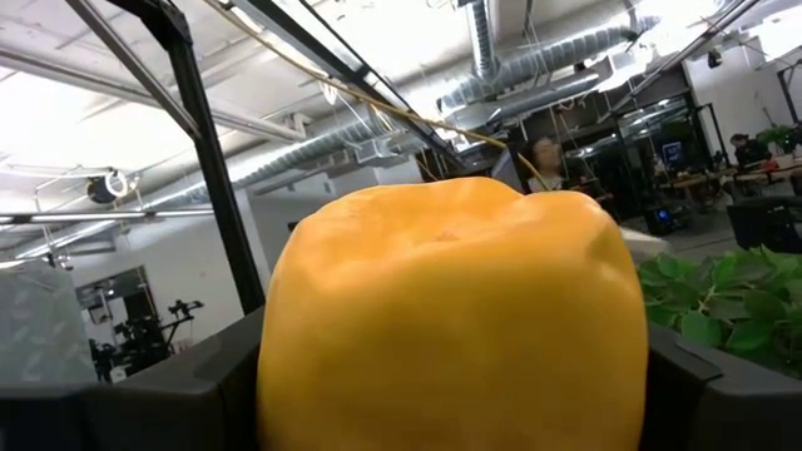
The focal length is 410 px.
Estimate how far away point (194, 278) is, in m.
5.10
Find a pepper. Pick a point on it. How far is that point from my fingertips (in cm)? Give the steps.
Where the fingertips would meet: pixel (436, 296), depth ≈ 10.9 cm
Pepper: pixel (455, 332), depth ≈ 6.2 cm
Forward = object depth - fingertip depth = 6.2 - 10.9 = -4.7 cm
Right of the fingertips ≈ -0.2 cm
Down from the fingertips ≈ -0.3 cm
Straight-line distance = √(forward² + right² + down²) = √((-4.7)² + (-0.2)² + (-0.3)²) = 4.7 cm
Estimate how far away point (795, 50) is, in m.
4.40
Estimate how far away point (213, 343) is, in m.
0.07
